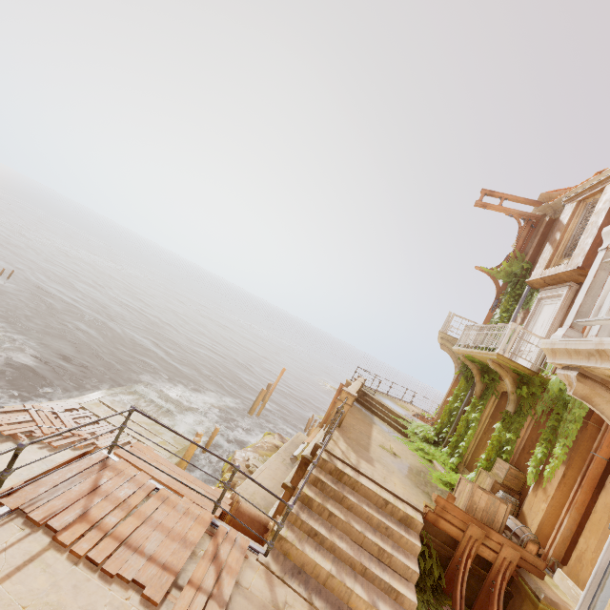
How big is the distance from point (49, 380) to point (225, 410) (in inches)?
515

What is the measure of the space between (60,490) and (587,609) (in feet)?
20.7

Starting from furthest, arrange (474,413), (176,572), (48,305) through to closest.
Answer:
1. (48,305)
2. (474,413)
3. (176,572)

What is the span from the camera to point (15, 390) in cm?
1681

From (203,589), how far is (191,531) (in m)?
0.93

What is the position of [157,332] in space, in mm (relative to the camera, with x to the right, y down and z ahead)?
(-20278, 3741, 42000)

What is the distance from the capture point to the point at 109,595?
3.56 meters

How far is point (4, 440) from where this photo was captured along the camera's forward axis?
11.2 m

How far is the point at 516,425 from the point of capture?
31.9ft

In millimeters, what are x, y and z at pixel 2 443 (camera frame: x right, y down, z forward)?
(-10945, 5016, 11031)

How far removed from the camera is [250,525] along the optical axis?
5941 millimetres

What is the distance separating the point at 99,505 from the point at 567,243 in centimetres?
1638

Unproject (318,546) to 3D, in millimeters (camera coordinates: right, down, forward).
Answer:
(257, 4487, 5664)

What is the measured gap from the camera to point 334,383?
75688mm

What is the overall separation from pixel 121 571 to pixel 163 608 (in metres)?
0.69

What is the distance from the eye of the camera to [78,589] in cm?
347

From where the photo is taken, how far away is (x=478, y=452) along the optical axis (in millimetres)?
11430

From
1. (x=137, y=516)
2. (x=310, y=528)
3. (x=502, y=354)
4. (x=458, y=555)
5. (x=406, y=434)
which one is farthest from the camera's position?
(x=406, y=434)

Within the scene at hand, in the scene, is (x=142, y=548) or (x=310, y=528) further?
(x=310, y=528)

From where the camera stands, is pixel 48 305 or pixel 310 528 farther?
pixel 48 305

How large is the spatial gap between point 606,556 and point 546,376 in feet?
27.6

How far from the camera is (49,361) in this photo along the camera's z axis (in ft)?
70.0

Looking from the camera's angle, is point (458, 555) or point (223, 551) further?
point (458, 555)
